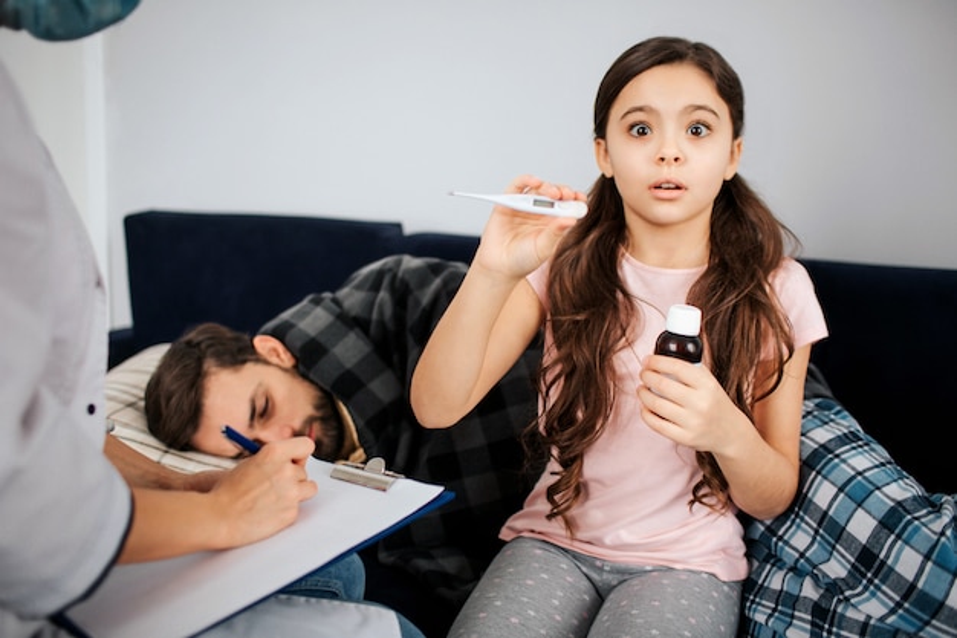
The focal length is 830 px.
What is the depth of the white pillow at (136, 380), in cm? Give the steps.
Edges: (146, 348), (216, 470)
True size ≈ 24.5 cm
Size in pixels = √((216 − 146)² + (470 − 348)²) = 141 px
Depth = focal length × true size ÷ size in pixels = 830 × 24.5 ÷ 141 = 144.2 cm
